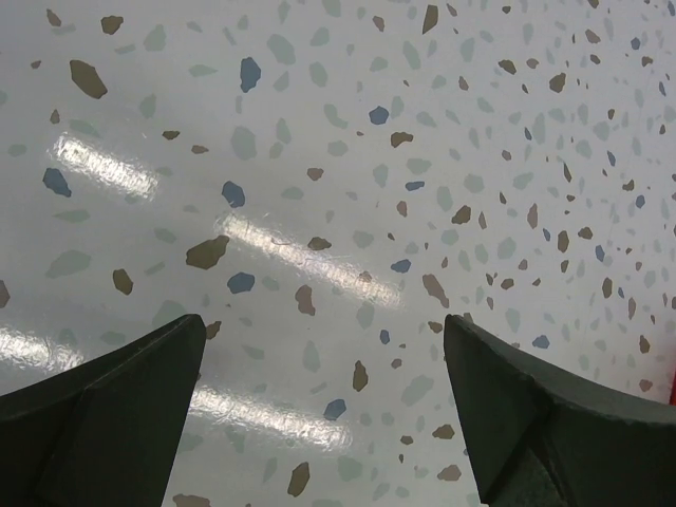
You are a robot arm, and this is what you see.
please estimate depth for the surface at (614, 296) 0.376 m
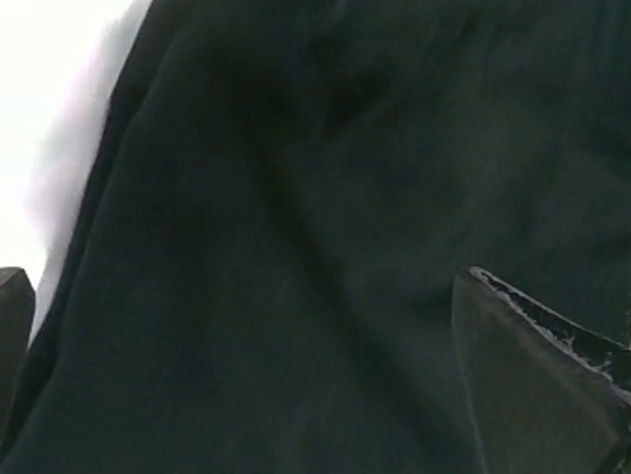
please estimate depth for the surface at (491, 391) 0.126 m
